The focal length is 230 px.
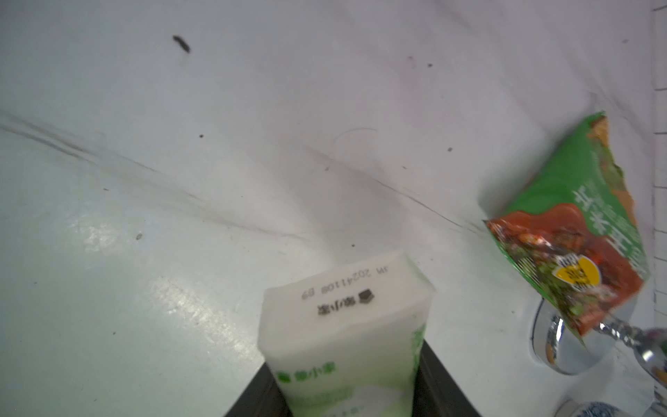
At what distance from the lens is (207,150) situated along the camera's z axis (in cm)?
11.6

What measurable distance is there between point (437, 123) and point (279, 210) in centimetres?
11.5

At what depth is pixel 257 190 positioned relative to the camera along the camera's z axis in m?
0.129

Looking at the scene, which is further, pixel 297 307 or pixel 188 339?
pixel 188 339

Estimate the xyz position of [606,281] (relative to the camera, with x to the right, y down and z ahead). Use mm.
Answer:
(181, 47, 162)

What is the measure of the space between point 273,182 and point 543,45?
0.215 meters

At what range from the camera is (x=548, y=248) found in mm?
164

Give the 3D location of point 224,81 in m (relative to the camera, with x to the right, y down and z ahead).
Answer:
(-0.058, -0.057, 0.112)

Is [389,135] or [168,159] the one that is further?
[389,135]

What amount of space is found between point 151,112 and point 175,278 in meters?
0.079

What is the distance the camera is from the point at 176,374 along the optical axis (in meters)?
0.139

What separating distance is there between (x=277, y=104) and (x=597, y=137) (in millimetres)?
258

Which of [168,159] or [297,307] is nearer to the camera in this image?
[297,307]

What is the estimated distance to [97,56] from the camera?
9.6cm

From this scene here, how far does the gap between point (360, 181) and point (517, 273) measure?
18.8 cm

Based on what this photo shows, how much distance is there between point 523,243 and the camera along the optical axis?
0.169 m

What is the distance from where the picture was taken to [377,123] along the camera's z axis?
0.143 metres

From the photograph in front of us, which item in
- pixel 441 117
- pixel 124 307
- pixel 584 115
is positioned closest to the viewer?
pixel 124 307

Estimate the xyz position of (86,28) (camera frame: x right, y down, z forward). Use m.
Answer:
(-0.102, -0.067, 0.093)

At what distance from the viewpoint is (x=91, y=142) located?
10.1 cm

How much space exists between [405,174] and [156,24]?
144mm

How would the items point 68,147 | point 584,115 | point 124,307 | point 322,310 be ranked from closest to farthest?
point 322,310, point 68,147, point 124,307, point 584,115

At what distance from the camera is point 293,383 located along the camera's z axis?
65 mm
